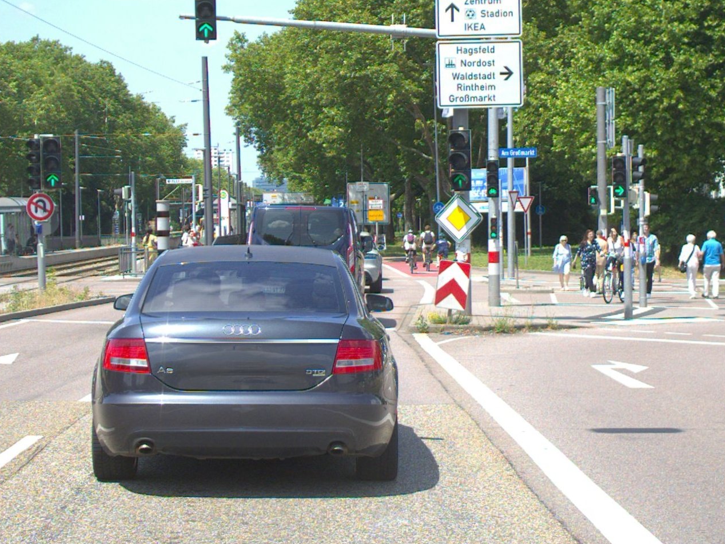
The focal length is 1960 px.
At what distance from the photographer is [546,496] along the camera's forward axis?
37.2ft

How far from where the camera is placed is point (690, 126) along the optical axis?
248ft

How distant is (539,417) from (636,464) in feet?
10.5

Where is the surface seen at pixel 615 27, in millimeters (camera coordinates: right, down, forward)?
(10019, -9623, 77743)

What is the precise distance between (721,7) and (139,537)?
223 feet

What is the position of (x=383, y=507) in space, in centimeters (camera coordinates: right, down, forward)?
(11, 130, 1093)

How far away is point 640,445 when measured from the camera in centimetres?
1412

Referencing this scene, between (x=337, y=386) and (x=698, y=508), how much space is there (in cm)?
218

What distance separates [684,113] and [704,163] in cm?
244

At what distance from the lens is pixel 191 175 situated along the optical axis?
69.2m

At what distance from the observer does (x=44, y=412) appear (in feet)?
53.2

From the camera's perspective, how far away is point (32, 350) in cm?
2418

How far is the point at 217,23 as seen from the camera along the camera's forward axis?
35.8 m

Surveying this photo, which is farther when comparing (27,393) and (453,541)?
(27,393)

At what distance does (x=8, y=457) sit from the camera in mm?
12945

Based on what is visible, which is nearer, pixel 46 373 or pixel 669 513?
pixel 669 513

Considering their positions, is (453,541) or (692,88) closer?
(453,541)

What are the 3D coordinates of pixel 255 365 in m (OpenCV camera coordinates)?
(-0.59, 0.51, 10.74)

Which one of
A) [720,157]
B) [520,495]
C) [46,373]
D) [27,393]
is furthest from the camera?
[720,157]

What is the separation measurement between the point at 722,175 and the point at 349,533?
70584 millimetres

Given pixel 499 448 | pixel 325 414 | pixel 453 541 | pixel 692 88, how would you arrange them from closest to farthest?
pixel 453 541
pixel 325 414
pixel 499 448
pixel 692 88

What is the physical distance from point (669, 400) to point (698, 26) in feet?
189

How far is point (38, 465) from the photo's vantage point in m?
12.6
